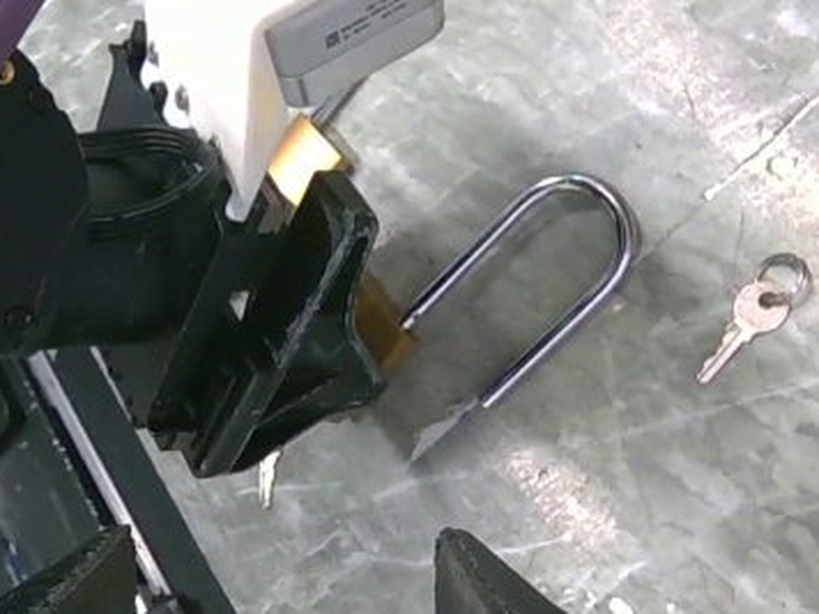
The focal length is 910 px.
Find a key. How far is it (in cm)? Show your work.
Pixel: (755, 316)
Edge pixels: (701, 367), (781, 288)
Size in pixels = √((781 − 701)² + (367 − 288)²) = 112 px
True size ≈ 3.1 cm
Depth = focal length × true size / size in pixels = 910 × 3.1 / 112 = 25.2 cm
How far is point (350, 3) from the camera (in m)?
0.179
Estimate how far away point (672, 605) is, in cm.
27.9
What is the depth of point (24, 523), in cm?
45.0
